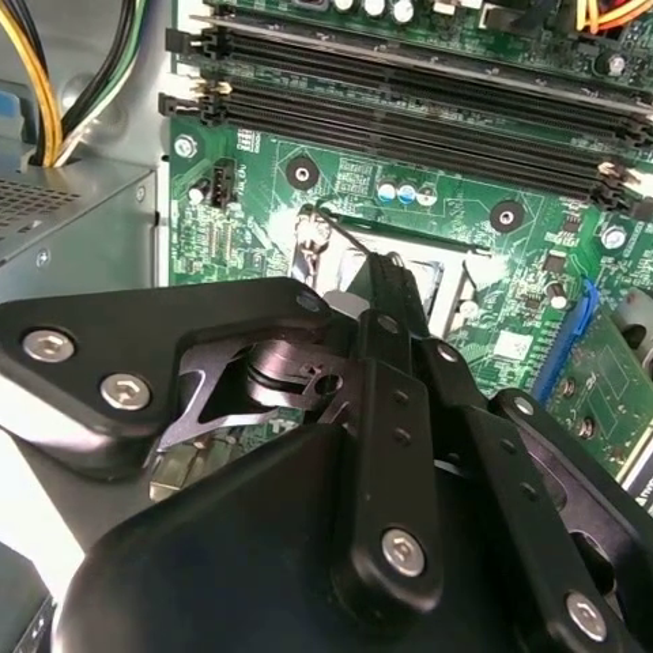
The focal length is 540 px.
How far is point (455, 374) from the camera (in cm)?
12.1
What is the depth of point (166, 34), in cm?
16.0
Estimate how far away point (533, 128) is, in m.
0.177
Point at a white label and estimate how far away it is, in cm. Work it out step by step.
Location: (513, 346)
Opposite edges: (497, 342), (528, 349)
Apparent size = √((528 - 497)² + (349 - 342)²) = 32 px
Actual size ≈ 1.4 cm
Distance from the camera = focal length · actual size / apparent size = 540 · 1.4 / 32 = 23.6 cm
